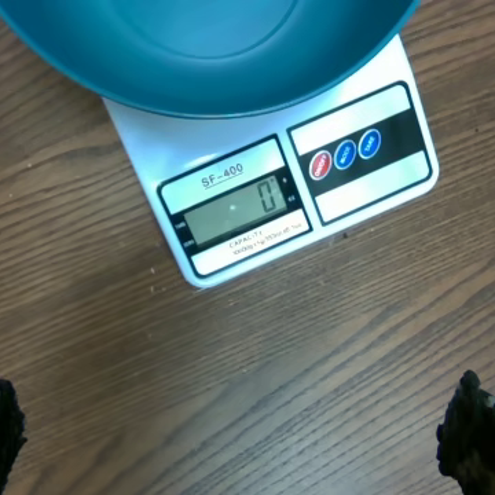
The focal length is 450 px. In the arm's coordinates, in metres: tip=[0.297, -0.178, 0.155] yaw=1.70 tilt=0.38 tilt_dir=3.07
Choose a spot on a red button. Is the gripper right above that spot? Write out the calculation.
Red button: at (319, 164)
Spot straight below the gripper: (216, 288)
Gap right in the image ≈ 0.053 m
Gap up in the image ≈ 0.068 m
Image right, in the arm's axes = (cos(yaw), sin(yaw)) = (cos(1.70), sin(1.70)) = (-0.129, 0.992)
Image up, in the arm's axes = (-sin(yaw), cos(yaw)) = (-0.992, -0.129)
Move = gap right · image right + gap up · image up = 0.053 · (-0.129, 0.992) + 0.068 · (-0.992, -0.129) = (-0.074, 0.044) m
Goal = tip + move = (0.297, -0.178) + (-0.074, 0.044) = (0.223, -0.134) m
Distance to move = √((-0.074)² + 0.044²) = 0.086 m
Lined up (within 0.02 m)? 0.086 ≥ 0.02, so no
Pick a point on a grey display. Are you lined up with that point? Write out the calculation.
Grey display: at (253, 204)
Spot straight below the gripper: (216, 288)
Gap right in the image ≈ 0.019 m
Gap up in the image ≈ 0.046 m
Image right, in the arm's axes = (cos(yaw), sin(yaw)) = (cos(1.70), sin(1.70)) = (-0.129, 0.992)
Image up, in the arm's axes = (-sin(yaw), cos(yaw)) = (-0.992, -0.129)
Move = gap right · image right + gap up · image up = 0.019 · (-0.129, 0.992) + 0.046 · (-0.992, -0.129) = (-0.048, 0.013) m
Goal = tip + move = (0.297, -0.178) + (-0.048, 0.013) = (0.249, -0.165) m
Distance to move = √((-0.048)² + 0.013²) = 0.050 m
Lined up (within 0.02 m)? 0.050 ≥ 0.02, so no
